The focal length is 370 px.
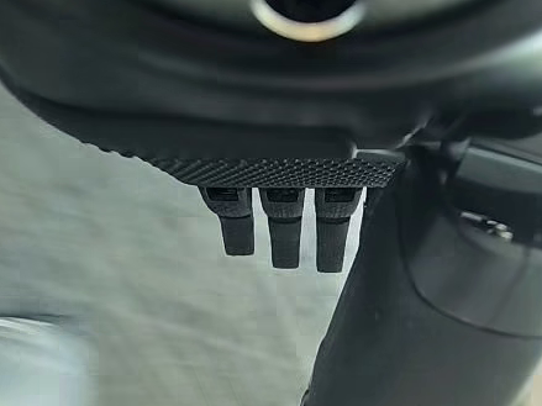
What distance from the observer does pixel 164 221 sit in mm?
688

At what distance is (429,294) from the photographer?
0.055 meters

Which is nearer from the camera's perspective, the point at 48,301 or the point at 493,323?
the point at 493,323

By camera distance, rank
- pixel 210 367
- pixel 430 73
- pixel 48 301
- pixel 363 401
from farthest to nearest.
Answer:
pixel 210 367, pixel 48 301, pixel 363 401, pixel 430 73

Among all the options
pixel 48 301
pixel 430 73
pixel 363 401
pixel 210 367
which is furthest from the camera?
pixel 210 367

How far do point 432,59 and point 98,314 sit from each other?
684 millimetres

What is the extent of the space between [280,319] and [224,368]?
0.159 meters

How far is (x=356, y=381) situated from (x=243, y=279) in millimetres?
714

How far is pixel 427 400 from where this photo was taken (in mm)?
61

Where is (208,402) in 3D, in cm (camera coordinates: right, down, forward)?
(-12.7, 40.0, 71.8)

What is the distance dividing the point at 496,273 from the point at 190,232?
2.259 ft

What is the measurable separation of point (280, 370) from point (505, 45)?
86.6cm

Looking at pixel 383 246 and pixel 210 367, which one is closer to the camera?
pixel 383 246

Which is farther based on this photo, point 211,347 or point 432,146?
point 211,347

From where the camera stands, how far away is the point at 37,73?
0.176 feet

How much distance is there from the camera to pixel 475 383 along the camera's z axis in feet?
0.188

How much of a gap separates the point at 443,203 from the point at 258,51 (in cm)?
3.2

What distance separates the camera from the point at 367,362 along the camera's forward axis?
2.55 inches

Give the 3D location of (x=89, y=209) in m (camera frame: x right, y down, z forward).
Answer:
(-0.283, 0.014, 0.628)

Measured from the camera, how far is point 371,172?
0.274 ft

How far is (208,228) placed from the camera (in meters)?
0.728

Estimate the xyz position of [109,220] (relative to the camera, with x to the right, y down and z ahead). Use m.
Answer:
(-0.260, 0.032, 0.642)

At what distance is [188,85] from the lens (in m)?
0.051
